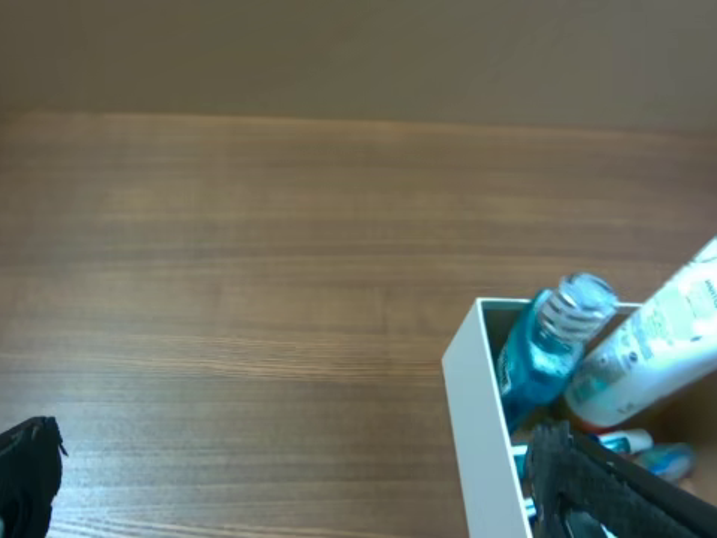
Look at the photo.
* **the bottle at column 566, row 314 L-R distance from jaws:** right: 6 in
* **the bottle at column 566, row 314 ahead of fingertips along the gripper's axis:** 7 in
